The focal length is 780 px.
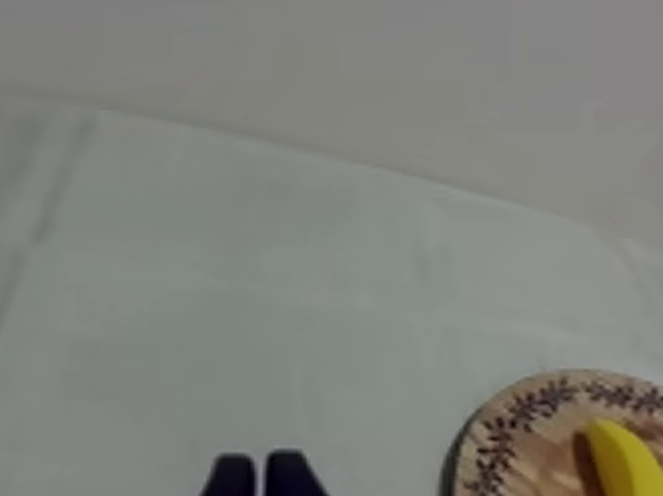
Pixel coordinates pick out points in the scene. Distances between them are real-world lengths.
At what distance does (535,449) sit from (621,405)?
0.347 ft

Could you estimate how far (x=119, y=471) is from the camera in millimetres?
339

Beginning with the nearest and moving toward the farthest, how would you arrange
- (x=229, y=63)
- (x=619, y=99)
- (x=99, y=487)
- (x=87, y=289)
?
(x=99, y=487) → (x=87, y=289) → (x=229, y=63) → (x=619, y=99)

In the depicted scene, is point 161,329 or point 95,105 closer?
point 161,329

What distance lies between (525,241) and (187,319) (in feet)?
1.135

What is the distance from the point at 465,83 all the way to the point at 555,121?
3.91 inches

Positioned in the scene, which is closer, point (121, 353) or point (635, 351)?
point (121, 353)

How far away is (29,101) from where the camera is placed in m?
0.618

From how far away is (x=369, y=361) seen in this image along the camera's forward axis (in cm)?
47.1

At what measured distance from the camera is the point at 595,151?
2.387 feet

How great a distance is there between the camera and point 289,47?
0.649 meters

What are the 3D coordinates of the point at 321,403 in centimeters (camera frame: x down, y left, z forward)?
(8.6, 0.5, 42.7)

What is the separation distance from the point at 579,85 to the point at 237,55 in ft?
1.043

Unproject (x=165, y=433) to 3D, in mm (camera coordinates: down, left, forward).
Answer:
(92, 82, 370)

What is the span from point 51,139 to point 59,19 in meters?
0.114

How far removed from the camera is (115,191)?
54.2 centimetres

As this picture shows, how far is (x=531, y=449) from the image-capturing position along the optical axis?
0.438 m

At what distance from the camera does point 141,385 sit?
0.393 metres

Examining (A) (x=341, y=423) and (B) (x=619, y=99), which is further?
(B) (x=619, y=99)

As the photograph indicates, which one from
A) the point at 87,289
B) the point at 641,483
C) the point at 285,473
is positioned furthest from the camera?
the point at 87,289

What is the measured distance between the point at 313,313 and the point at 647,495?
23.6 cm

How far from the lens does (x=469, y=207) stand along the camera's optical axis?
698 mm

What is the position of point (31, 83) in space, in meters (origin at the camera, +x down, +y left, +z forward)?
(-0.148, 0.258, 0.629)
